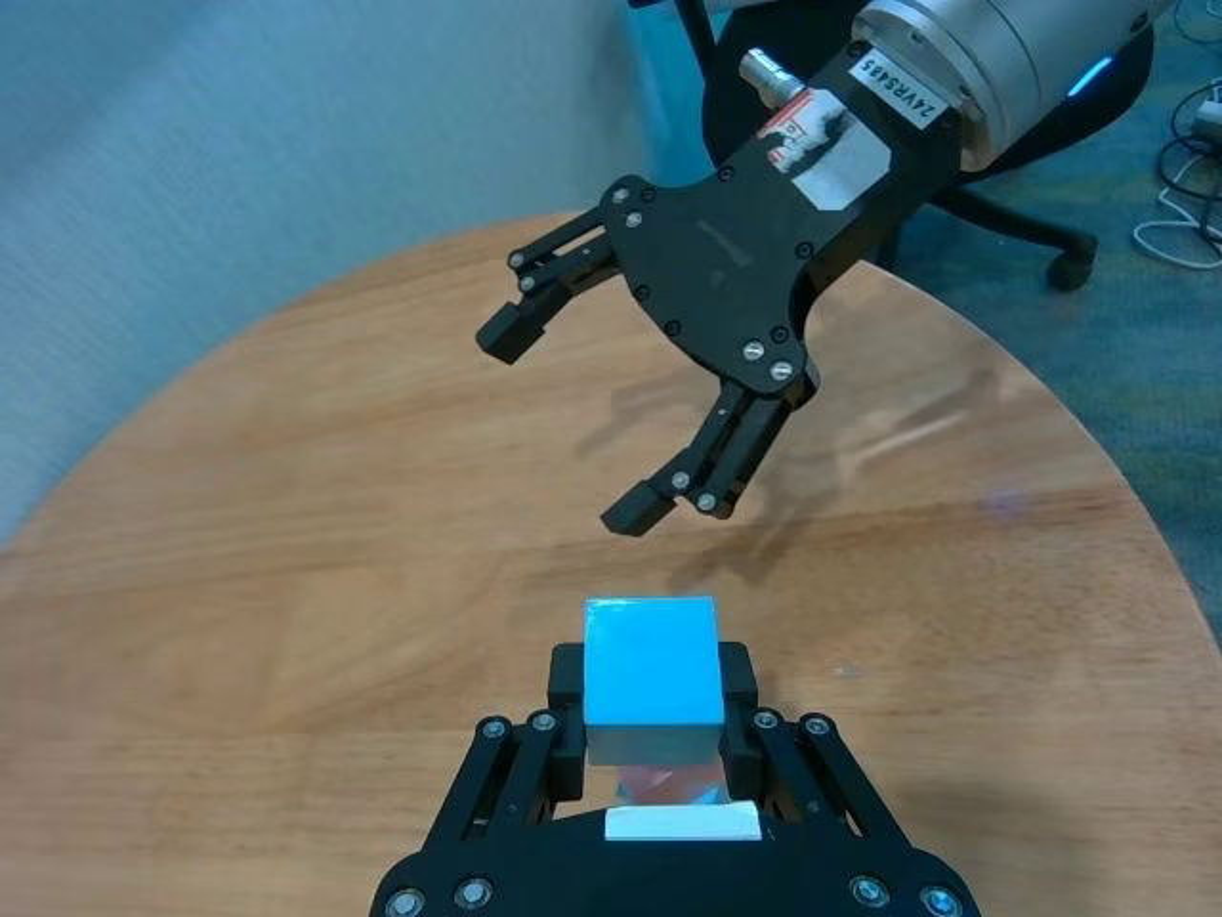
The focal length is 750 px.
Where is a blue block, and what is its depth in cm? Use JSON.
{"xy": [655, 705], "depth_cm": 14.9}
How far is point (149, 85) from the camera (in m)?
0.499
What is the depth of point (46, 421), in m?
0.462
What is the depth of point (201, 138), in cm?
53.5
